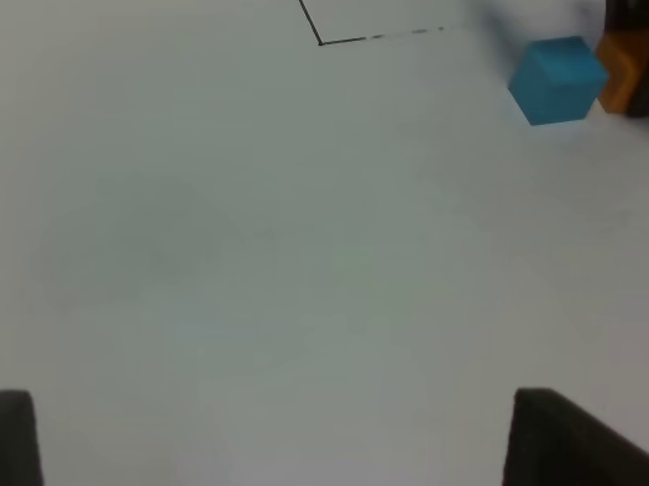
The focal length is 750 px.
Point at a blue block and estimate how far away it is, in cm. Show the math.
Pixel: (559, 78)
Endpoints: (509, 86), (607, 74)
Span in pixels = sqrt((607 - 509)^2 + (86 - 74)^2) = 99 px
Physical span ≈ 6.1 cm
Distance from the camera = focal length * physical span / span in pixels = 750 * 6.1 / 99 = 46.2 cm
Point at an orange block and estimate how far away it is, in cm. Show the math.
Pixel: (622, 52)
Endpoints: (622, 31), (622, 113)
Span in pixels = 113 - 31 = 82 px
Physical span ≈ 5.2 cm
Distance from the camera = focal length * physical span / span in pixels = 750 * 5.2 / 82 = 47.6 cm
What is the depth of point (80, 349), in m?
0.369
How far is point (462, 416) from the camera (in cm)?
36.3
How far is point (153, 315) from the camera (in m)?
0.384
